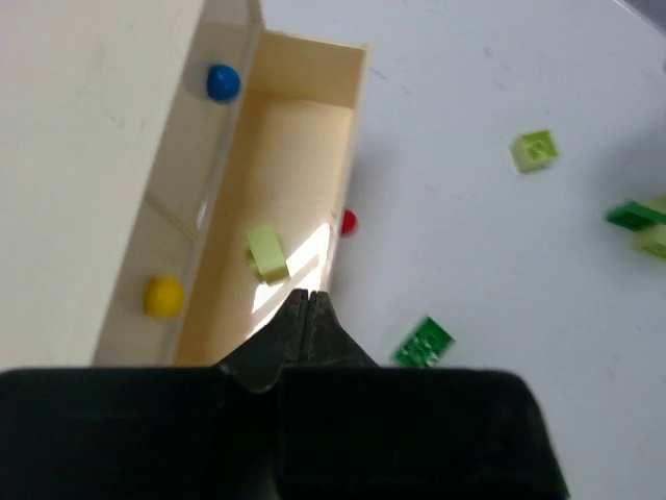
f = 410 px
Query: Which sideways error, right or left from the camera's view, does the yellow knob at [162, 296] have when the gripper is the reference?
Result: left
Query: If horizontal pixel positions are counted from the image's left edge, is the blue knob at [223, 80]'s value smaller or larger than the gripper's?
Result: smaller
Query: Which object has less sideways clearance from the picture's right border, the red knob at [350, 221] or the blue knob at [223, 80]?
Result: the red knob
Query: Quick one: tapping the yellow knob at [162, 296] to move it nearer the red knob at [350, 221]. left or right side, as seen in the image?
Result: left
